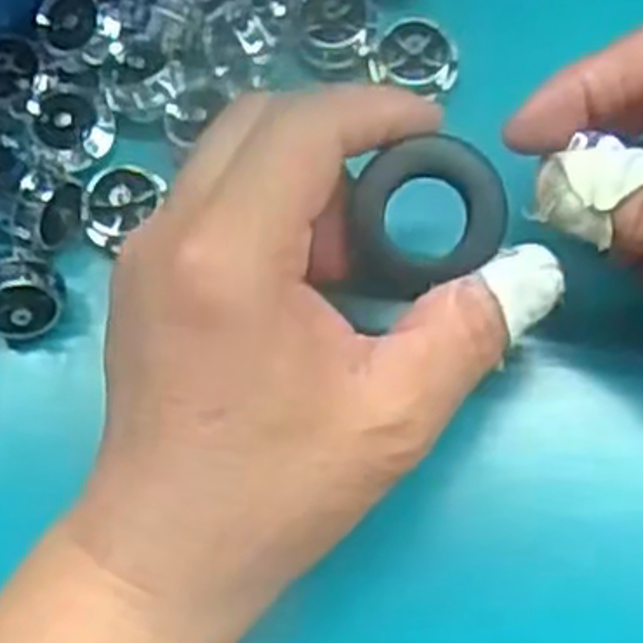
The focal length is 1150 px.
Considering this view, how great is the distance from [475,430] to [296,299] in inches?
4.69

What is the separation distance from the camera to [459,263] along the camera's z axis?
0.280m

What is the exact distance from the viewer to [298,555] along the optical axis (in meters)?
0.255

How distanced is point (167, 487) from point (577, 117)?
13.6 cm

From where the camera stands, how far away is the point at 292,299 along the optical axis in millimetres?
247

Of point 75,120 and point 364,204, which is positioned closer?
point 364,204

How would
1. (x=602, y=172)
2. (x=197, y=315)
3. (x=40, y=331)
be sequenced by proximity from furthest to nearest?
(x=40, y=331) > (x=602, y=172) > (x=197, y=315)

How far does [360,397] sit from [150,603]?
0.064 m

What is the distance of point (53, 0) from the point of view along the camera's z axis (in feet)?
1.128

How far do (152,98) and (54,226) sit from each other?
47 mm

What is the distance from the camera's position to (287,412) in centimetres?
24.5

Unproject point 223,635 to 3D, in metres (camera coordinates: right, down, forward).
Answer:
(-0.022, 0.070, 0.254)

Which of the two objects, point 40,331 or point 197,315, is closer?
point 197,315

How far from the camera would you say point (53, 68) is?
345mm

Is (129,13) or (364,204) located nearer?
(364,204)

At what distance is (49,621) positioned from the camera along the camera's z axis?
0.253 meters

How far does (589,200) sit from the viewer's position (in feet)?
0.878

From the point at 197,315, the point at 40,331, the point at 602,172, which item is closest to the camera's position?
the point at 197,315

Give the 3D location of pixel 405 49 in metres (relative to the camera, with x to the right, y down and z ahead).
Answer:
(0.025, -0.079, 0.339)

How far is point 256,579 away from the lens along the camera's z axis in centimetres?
25.2

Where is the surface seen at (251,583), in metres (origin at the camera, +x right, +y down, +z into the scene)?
(-0.016, 0.058, 0.252)

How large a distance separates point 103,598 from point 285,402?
0.060m

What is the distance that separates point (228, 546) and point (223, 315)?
5.0 centimetres
